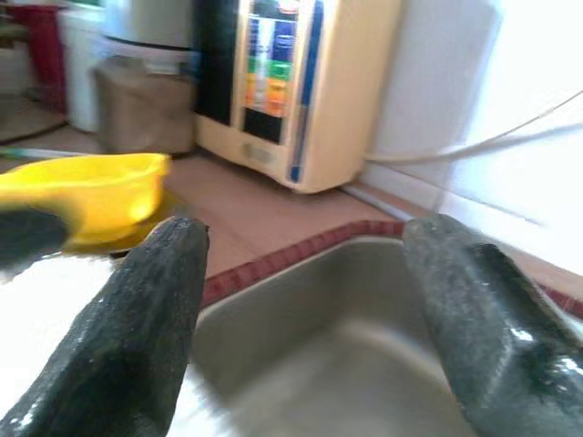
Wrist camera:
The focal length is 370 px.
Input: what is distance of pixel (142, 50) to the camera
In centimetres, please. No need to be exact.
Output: 46 centimeters.
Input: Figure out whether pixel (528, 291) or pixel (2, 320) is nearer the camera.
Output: Pixel (528, 291).
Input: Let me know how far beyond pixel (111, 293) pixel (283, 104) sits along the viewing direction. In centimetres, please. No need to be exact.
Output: 36 centimeters.
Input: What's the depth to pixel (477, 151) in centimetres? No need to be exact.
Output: 45 centimeters.
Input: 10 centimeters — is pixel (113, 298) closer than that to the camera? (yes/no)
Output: Yes.
